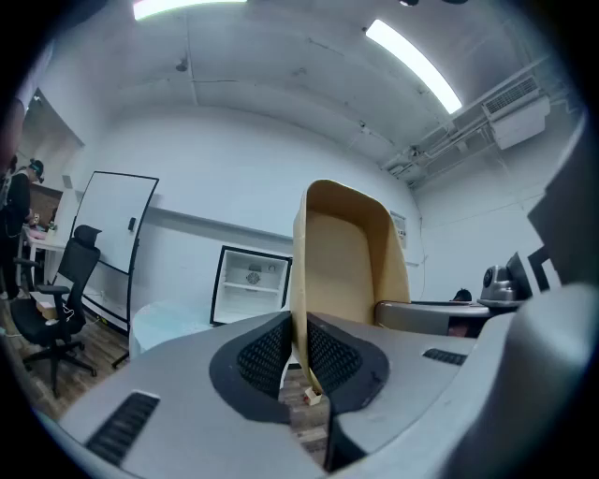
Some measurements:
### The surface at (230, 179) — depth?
1.31 metres

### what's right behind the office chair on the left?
a whiteboard

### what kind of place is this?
an indoor room, like a lab or office

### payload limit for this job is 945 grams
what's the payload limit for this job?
945 grams

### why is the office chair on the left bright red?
it isn't red, the office chair on the left is black.

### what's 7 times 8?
56

